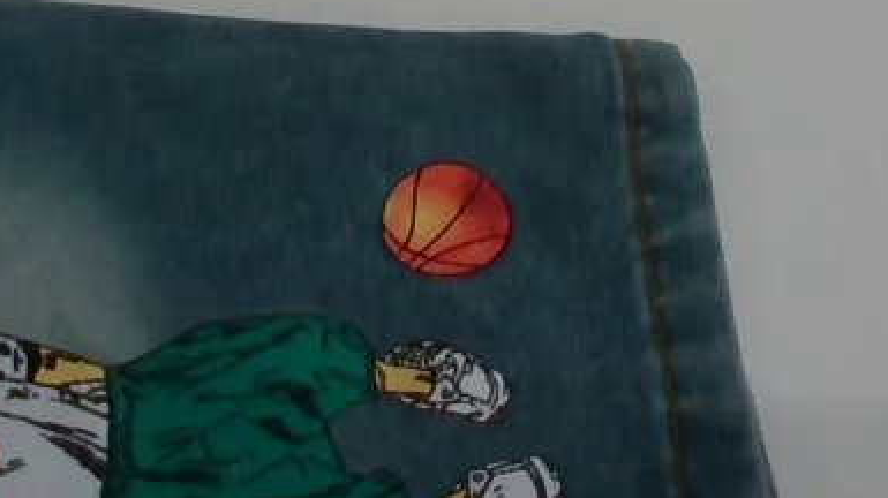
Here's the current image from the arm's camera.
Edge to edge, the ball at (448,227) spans 2.7cm.
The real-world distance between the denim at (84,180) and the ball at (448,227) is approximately 7.7cm.
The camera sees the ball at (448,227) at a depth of 29.1cm.
